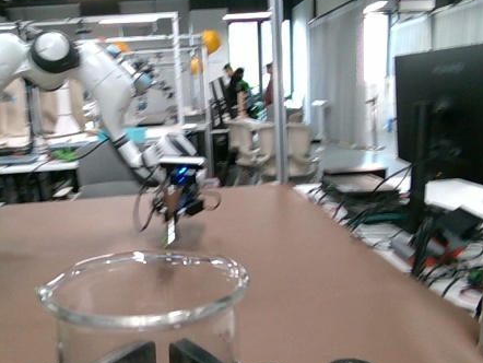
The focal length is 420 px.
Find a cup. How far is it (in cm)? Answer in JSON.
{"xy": [145, 318], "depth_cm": 9.4}
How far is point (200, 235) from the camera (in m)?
1.155
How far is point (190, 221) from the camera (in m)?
1.292
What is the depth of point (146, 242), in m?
1.131
